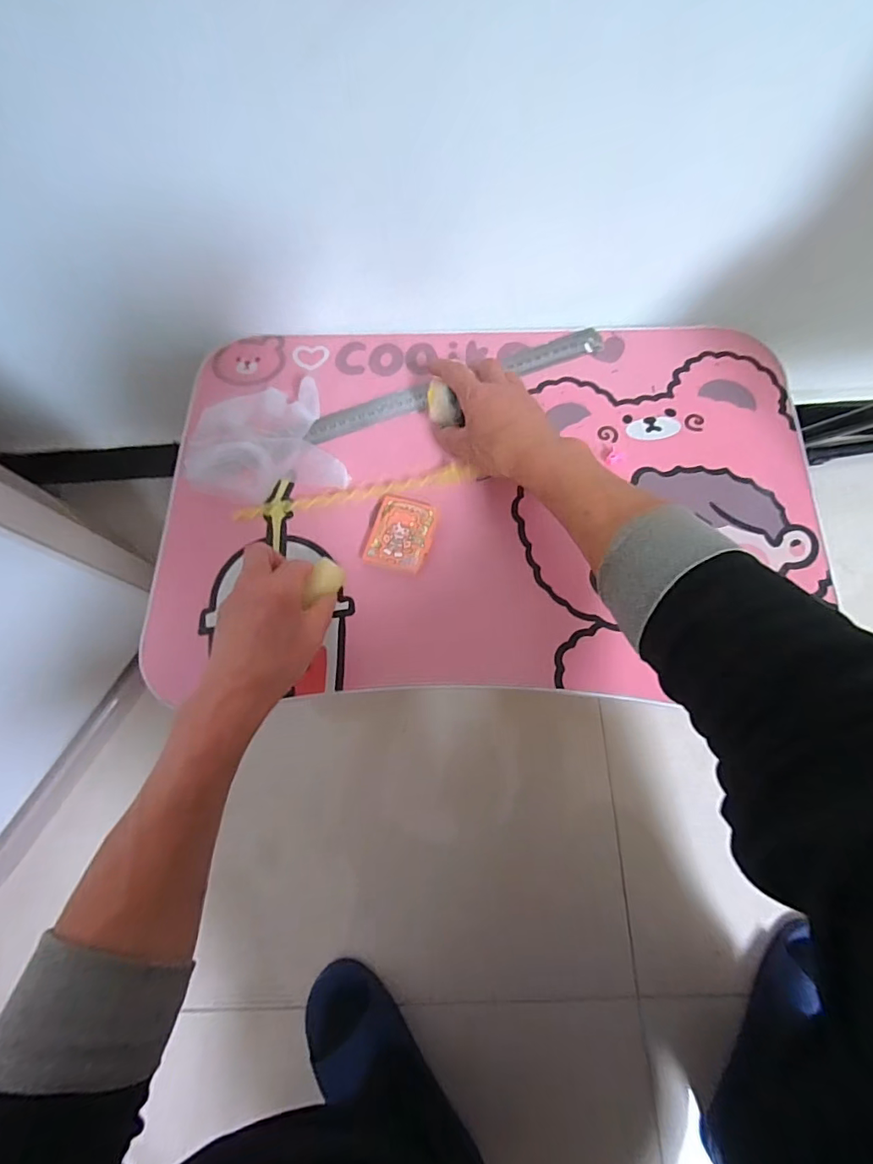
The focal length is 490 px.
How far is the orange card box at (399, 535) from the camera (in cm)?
43.3
